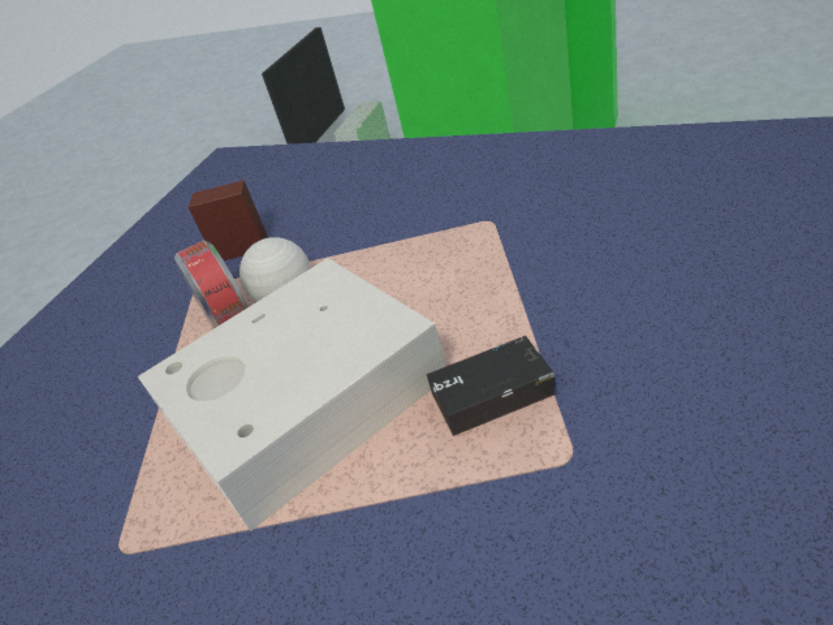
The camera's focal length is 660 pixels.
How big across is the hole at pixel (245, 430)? 0.5 inches.
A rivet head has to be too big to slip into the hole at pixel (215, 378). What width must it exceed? 1.8 inches.
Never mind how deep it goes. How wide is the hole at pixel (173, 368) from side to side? 0.5 inches.
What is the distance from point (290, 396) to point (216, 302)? 6.4 inches.
